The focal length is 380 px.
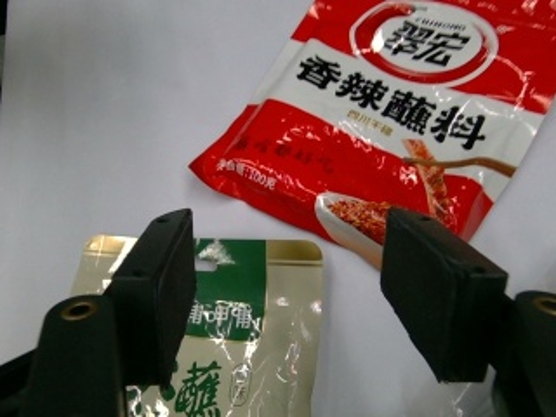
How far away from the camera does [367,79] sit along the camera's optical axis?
0.748 feet

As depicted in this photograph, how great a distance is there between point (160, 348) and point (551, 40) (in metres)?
0.259

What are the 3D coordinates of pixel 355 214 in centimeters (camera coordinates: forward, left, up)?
(18.0, -3.6, -0.3)

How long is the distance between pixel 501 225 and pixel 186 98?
194mm

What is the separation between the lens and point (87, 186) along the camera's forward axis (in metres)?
0.221

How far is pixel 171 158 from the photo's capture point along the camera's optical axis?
224 millimetres

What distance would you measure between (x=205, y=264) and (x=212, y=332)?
3.4 centimetres

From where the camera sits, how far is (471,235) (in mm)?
187

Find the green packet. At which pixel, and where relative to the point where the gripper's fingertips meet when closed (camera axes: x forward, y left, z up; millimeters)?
(237, 348), offset (62, 22, -59)

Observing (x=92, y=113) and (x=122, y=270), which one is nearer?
(x=122, y=270)

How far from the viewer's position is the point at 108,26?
279 millimetres

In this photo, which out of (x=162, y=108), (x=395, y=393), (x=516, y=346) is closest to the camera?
(x=516, y=346)

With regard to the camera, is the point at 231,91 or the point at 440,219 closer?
the point at 440,219

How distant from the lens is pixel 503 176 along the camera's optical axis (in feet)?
0.641

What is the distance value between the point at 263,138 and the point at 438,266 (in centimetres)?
14.2

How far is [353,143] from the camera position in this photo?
20.3 cm

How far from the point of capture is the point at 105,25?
28.0 centimetres

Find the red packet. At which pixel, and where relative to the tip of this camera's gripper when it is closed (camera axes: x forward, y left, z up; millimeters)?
(412, 113), offset (102, -72, 59)

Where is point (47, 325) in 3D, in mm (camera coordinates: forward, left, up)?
(59, 37, -19)
